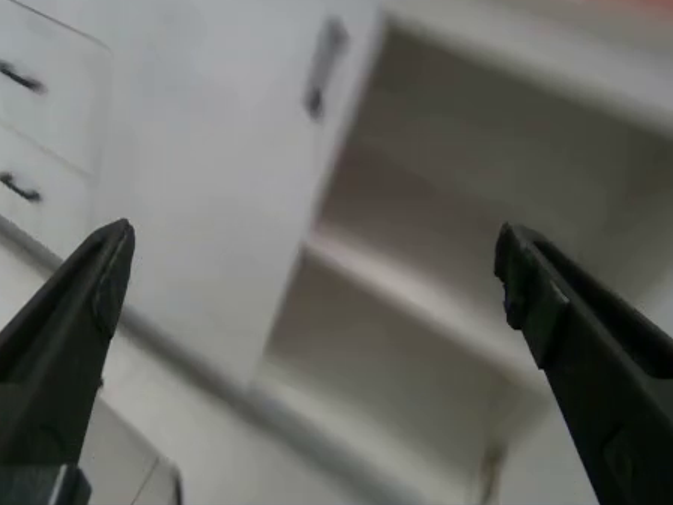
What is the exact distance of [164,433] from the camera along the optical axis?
80.4 centimetres

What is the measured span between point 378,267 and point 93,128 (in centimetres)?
53.7

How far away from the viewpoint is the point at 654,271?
0.572 metres

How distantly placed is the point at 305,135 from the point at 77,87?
1.467 ft

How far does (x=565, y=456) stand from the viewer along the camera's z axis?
1.846 feet

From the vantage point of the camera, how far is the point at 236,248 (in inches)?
28.55

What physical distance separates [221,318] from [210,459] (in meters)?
0.236

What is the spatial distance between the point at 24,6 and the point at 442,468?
1027 millimetres

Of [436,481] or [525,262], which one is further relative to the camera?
[436,481]

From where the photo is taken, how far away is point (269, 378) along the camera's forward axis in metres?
0.792

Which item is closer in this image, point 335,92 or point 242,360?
point 335,92

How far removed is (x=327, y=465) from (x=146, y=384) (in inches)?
13.99

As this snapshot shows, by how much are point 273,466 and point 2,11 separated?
3.079ft

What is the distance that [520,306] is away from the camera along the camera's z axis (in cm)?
11.4

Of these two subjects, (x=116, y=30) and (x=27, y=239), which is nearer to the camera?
(x=116, y=30)

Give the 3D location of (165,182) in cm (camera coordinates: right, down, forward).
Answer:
(-27.1, -11.1, 74.8)

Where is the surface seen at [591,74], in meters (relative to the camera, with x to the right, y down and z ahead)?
(0.228, -0.161, 0.464)

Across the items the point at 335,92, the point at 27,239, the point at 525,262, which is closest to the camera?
the point at 525,262

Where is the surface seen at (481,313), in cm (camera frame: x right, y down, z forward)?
(18.8, 8.2, 66.7)

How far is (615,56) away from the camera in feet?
1.480

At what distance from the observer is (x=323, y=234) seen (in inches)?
26.72

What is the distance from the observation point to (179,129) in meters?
0.700

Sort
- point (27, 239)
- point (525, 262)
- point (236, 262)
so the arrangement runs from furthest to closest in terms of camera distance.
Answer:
point (27, 239) → point (236, 262) → point (525, 262)
